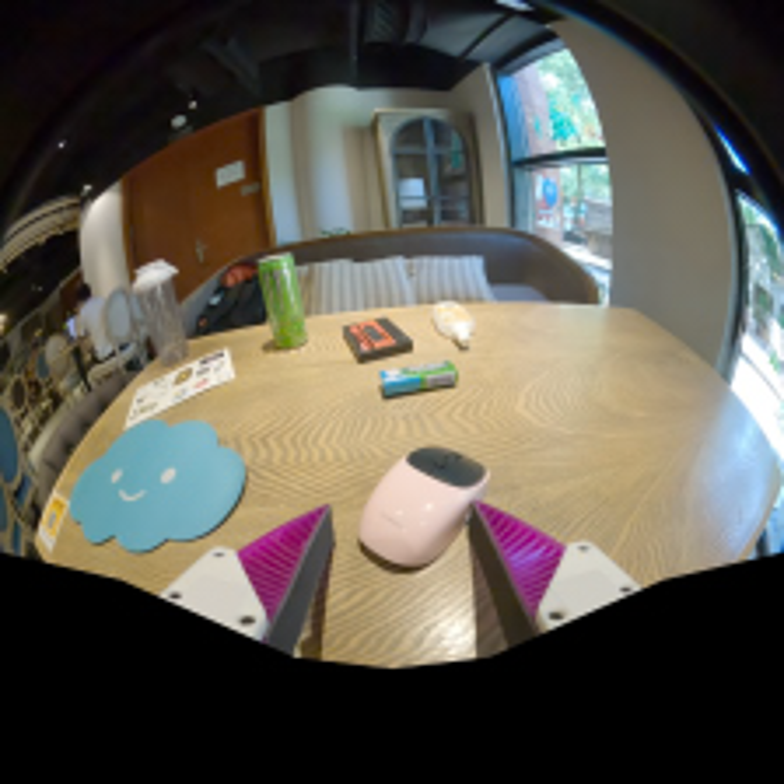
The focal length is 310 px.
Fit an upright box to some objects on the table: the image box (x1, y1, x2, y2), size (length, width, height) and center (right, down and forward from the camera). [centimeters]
1. pink computer mouse: [360, 448, 490, 567], [8.0, 5.1, 4.2], [2.1, 7.6, 18.5] cm

